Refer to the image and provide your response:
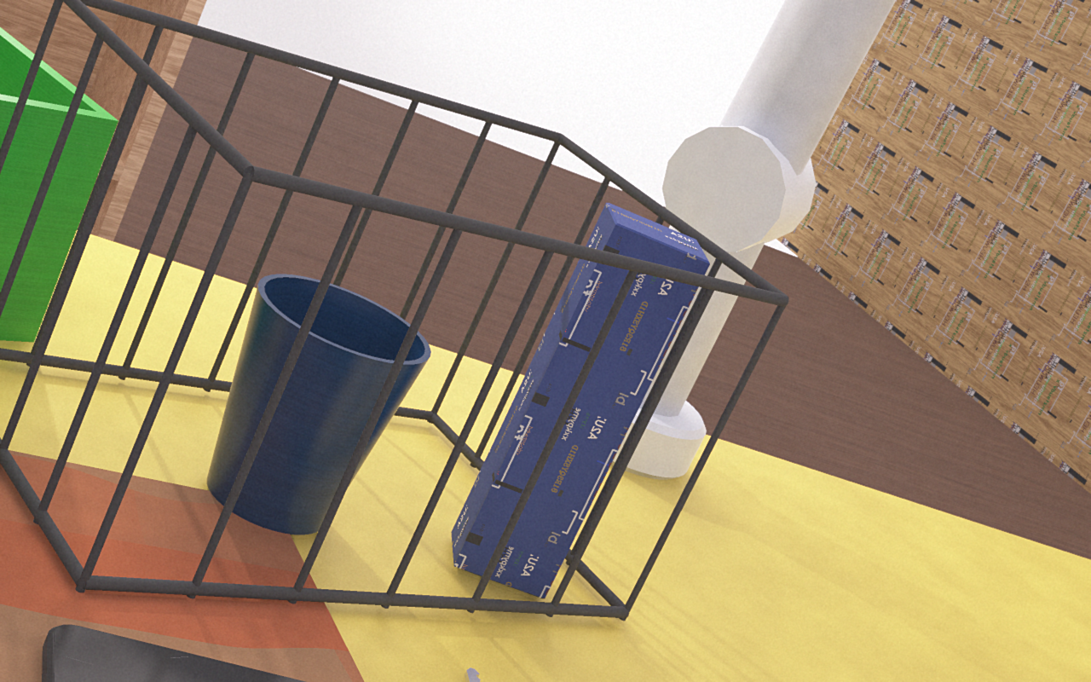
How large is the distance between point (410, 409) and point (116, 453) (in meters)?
0.221

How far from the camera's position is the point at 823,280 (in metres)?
5.802

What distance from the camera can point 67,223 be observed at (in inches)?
33.59

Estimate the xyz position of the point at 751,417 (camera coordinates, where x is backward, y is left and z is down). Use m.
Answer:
(-3.960, -0.456, 0.169)

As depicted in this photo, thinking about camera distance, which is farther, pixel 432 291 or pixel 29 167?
pixel 29 167

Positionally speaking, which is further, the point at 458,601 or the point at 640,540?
the point at 640,540

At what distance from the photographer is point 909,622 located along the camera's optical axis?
3.440 feet

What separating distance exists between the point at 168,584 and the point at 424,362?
156mm

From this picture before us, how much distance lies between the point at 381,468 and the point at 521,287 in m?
3.207

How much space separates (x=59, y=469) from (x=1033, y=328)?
4568mm

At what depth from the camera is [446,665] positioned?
75.5 centimetres

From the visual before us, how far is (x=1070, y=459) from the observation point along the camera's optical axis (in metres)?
4.769

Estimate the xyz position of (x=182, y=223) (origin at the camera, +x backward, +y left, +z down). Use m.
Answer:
(-0.851, 0.173, -0.056)

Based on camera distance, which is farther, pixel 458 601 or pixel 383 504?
pixel 383 504

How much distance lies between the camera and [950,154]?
17.914 ft

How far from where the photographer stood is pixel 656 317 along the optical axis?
2.653 feet

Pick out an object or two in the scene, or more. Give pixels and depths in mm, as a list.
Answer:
- cup (309, 400): 767 mm

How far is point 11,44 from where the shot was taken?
887 mm
